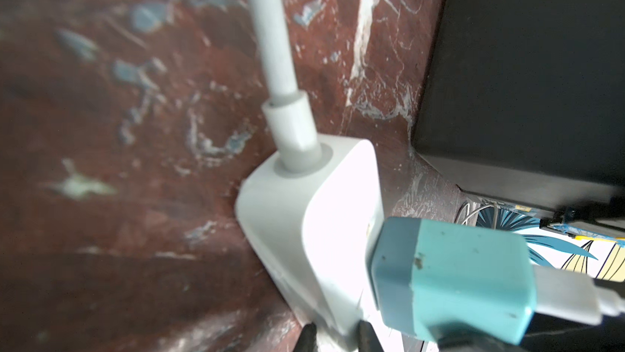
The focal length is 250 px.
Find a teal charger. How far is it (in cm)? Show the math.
Position in the image: (451, 274)
Edge pixels: (445, 337), (462, 225)
Apparent span = √((462 − 445)² + (337 − 225)²) = 113 px
Real span ≈ 3.6 cm
Distance from the camera = focal length × real span / apparent span = 250 × 3.6 / 113 = 8.0 cm
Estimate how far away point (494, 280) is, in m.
0.071
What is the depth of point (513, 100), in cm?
13.3
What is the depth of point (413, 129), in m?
0.171
